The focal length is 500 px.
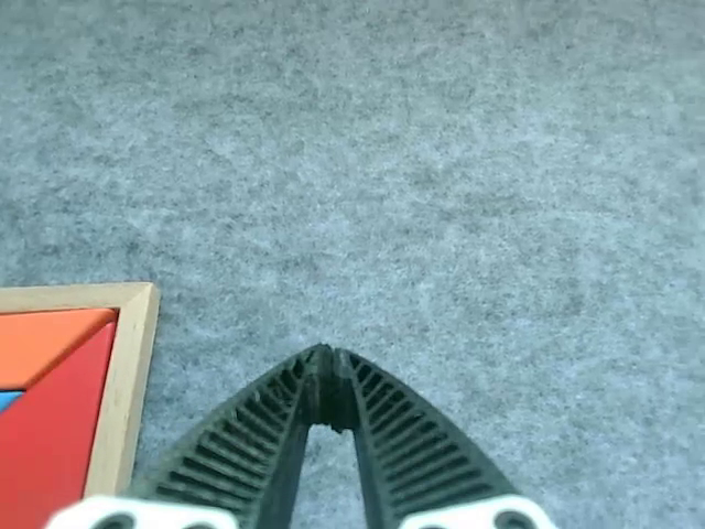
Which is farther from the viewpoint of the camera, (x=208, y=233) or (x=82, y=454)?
(x=208, y=233)

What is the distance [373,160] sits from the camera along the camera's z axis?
20.5 centimetres

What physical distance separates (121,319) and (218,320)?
0.103ft

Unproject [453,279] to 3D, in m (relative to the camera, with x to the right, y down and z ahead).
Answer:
(0.032, 0.005, 0.181)

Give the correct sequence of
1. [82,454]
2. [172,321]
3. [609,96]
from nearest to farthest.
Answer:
[82,454] < [172,321] < [609,96]

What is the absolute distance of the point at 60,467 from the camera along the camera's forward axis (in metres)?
0.147

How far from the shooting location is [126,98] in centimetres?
22.3

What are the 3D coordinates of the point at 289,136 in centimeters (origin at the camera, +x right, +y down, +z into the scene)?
(-3.2, -5.5, 21.2)

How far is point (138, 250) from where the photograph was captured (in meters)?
0.189

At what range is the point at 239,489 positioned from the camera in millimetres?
80

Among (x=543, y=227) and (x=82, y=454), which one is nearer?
(x=82, y=454)

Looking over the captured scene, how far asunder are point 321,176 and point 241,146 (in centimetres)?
3.8

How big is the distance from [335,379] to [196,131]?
0.475 ft

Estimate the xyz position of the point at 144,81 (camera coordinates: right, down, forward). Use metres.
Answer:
(-0.100, -0.084, 0.227)

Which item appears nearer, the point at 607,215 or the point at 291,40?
the point at 607,215

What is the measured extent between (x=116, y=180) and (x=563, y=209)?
0.179 metres

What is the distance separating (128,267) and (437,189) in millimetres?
122

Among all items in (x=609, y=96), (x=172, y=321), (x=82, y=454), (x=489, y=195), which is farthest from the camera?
(x=609, y=96)

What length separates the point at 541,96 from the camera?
21.9 centimetres

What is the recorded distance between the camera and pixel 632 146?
206mm

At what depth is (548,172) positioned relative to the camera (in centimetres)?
20.1

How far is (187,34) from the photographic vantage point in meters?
0.241

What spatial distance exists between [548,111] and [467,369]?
12.0 cm
